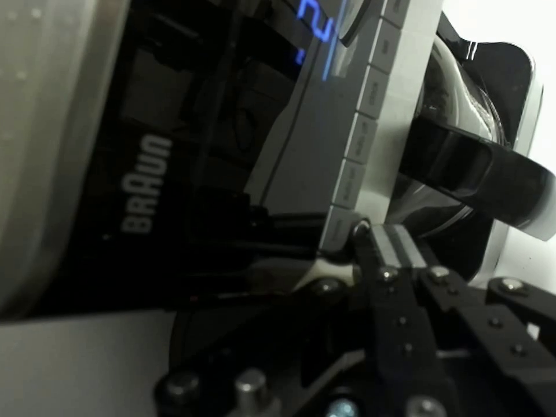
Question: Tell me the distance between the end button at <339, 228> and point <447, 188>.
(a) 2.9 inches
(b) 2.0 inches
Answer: (a) 2.9 inches

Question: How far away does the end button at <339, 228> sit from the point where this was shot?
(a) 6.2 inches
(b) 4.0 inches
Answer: (a) 6.2 inches

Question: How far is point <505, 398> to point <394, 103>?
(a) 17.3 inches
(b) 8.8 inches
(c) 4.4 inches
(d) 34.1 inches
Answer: (c) 4.4 inches

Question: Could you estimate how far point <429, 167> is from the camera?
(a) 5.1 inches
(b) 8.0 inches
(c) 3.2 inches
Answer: (b) 8.0 inches

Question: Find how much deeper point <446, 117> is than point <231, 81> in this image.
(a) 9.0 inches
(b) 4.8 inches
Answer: (b) 4.8 inches

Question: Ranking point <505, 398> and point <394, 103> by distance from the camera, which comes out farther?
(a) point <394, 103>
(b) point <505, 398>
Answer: (a) point <394, 103>

